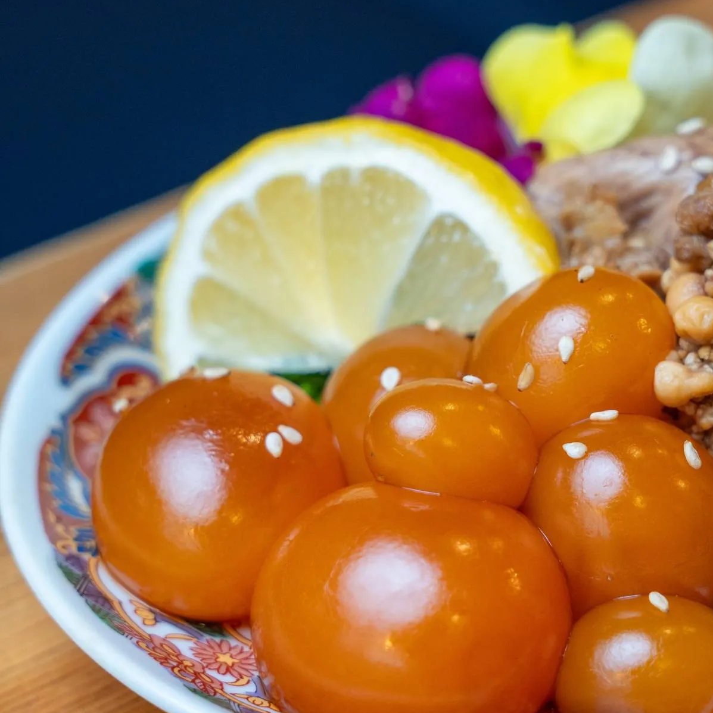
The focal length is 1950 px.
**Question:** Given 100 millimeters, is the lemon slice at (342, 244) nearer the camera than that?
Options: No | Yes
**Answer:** No

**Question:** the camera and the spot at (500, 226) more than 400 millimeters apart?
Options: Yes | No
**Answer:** No

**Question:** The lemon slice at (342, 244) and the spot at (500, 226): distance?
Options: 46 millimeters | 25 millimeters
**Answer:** 25 millimeters

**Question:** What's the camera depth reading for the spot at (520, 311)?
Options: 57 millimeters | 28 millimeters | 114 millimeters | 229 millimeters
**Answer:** 229 millimeters

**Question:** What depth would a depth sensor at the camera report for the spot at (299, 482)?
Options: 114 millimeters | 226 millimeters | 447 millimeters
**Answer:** 226 millimeters

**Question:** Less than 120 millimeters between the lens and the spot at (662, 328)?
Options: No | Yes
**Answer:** No

